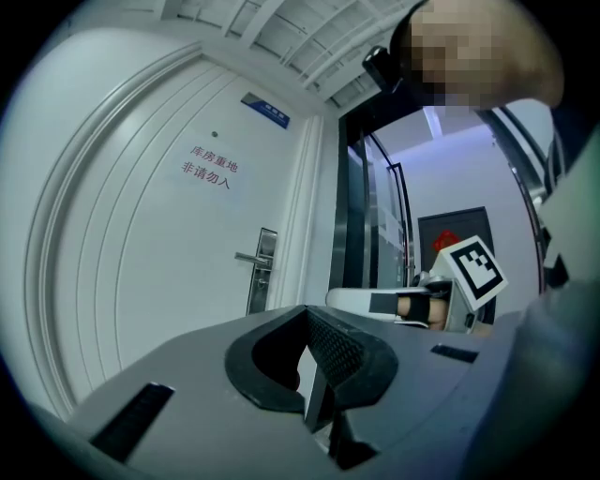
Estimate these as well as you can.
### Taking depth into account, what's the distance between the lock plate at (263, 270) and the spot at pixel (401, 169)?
70.9 inches

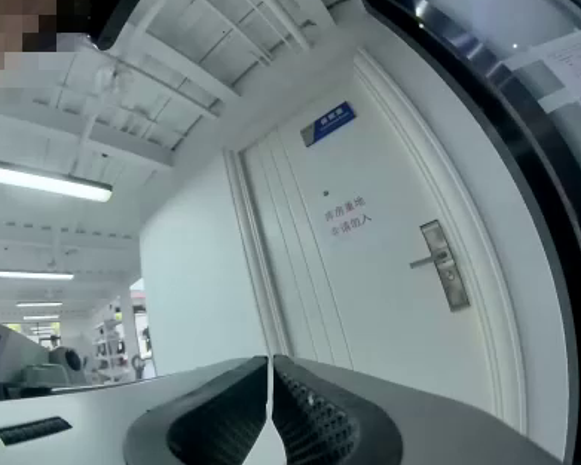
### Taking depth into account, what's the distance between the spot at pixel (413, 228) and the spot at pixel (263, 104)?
43.8 inches

